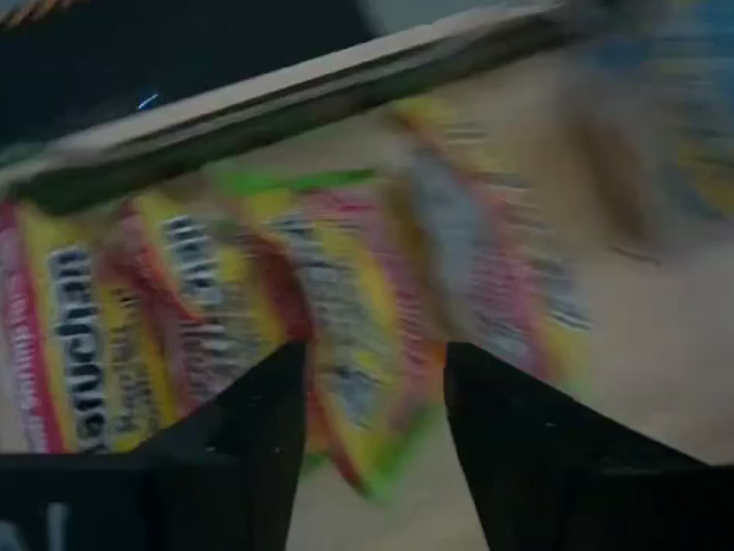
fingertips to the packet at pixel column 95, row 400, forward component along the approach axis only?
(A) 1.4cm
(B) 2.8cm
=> B
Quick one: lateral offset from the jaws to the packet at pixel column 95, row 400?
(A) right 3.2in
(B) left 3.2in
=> B
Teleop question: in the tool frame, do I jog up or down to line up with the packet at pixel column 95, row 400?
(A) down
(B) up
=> A
